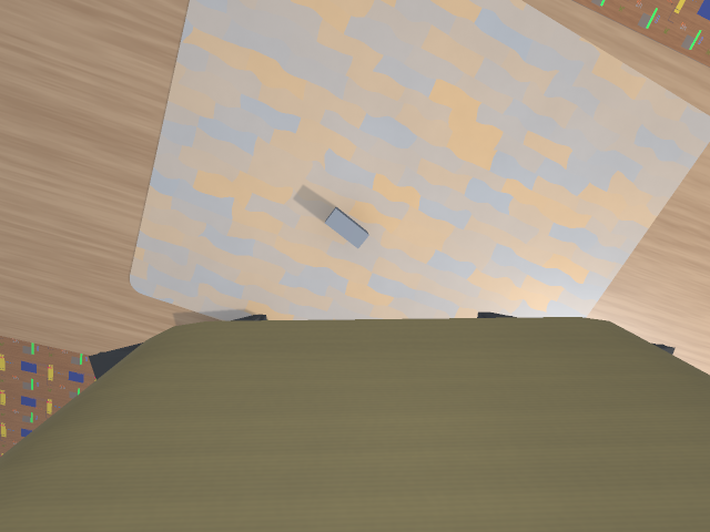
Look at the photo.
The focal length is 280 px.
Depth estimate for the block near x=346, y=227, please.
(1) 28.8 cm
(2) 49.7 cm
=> (1) 28.8 cm
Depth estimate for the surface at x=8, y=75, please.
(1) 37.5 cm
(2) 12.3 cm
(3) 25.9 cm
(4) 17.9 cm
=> (3) 25.9 cm
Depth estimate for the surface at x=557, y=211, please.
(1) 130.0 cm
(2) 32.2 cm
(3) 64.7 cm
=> (2) 32.2 cm
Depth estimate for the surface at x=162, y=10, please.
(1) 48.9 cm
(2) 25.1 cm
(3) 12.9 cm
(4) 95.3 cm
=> (2) 25.1 cm
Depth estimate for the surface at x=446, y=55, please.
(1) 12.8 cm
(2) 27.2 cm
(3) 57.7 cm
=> (2) 27.2 cm
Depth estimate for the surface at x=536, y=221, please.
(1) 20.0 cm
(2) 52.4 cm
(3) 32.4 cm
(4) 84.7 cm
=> (3) 32.4 cm
